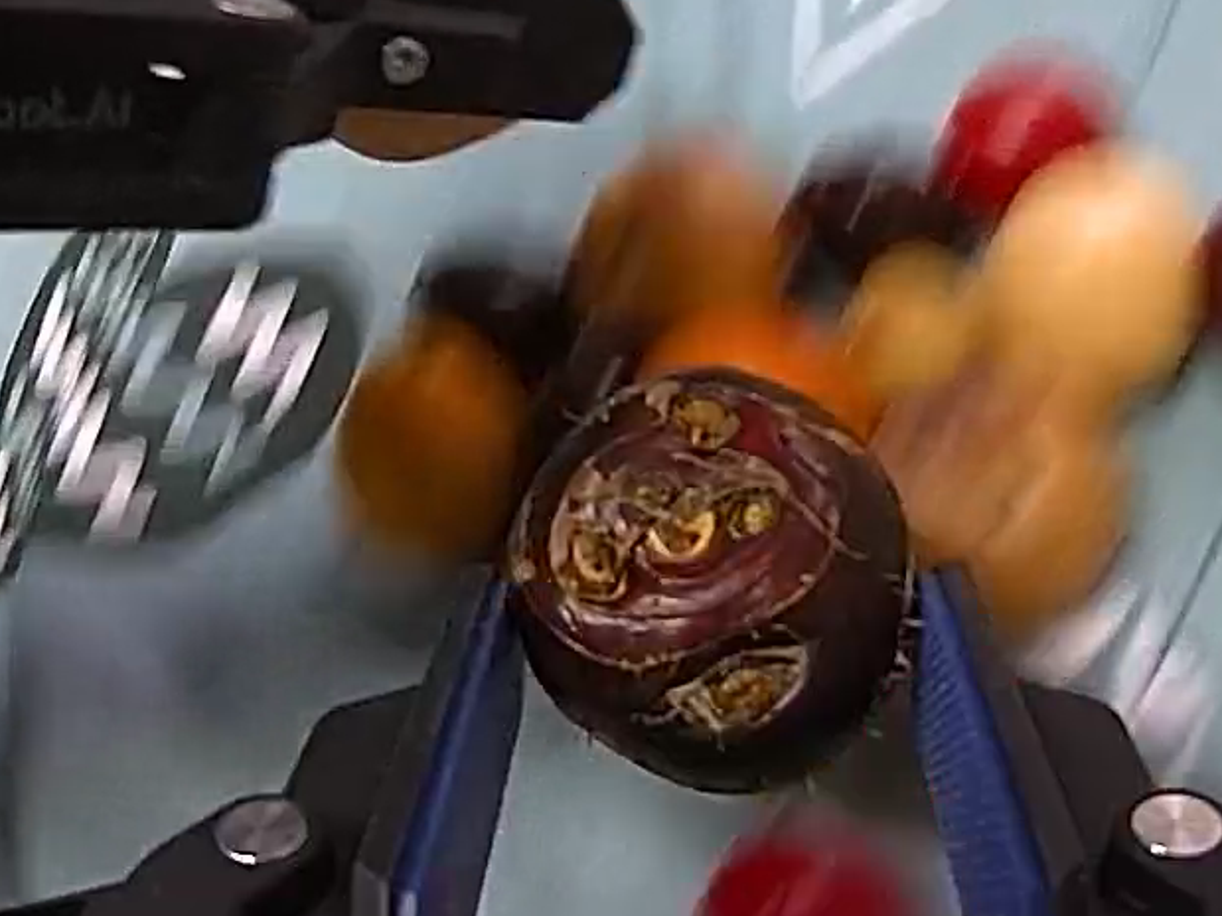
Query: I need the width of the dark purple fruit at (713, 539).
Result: 3.9 cm, roughly.
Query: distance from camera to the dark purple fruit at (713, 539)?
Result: 11.1 cm.
